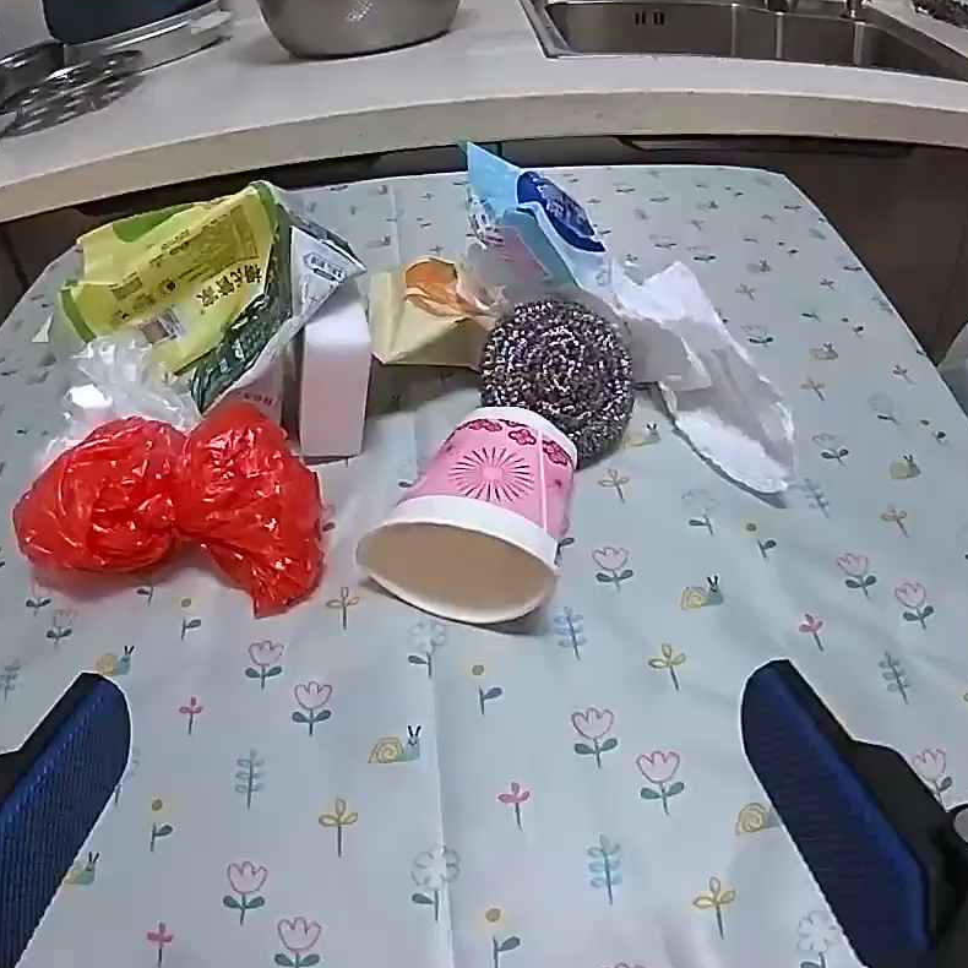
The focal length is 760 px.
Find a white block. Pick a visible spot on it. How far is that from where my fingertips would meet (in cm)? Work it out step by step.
Where the fingertips would meet: pixel (427, 647), depth ≈ 13.1 cm
White block: pixel (335, 378), depth ≈ 35.2 cm
Forward = object depth - fingertip depth = 35.2 - 13.1 = 22.1 cm
Right of the fingertips ≈ -4.4 cm
Down from the fingertips ≈ -6.9 cm
Total distance = sqrt(forward^2 + right^2 + down^2) = sqrt(22.1^2 + (-4.4)^2 + (-6.9)^2) = 23.6 cm
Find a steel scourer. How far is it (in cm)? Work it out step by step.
Position in the image: (560, 378)
Edge pixels: (490, 328), (630, 416)
Span in the image = sqrt((630 - 490)^2 + (416 - 328)^2) = 165 px
Actual span ≈ 7.8 cm
Depth = focal length * actual span / span in the image = 760 * 7.8 / 165 = 35.9 cm
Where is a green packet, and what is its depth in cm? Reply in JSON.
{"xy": [181, 281], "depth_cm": 45.2}
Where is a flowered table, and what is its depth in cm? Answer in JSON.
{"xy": [427, 820], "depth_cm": 24.2}
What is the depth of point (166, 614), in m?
0.323
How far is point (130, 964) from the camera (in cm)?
20.7
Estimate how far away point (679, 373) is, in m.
0.355
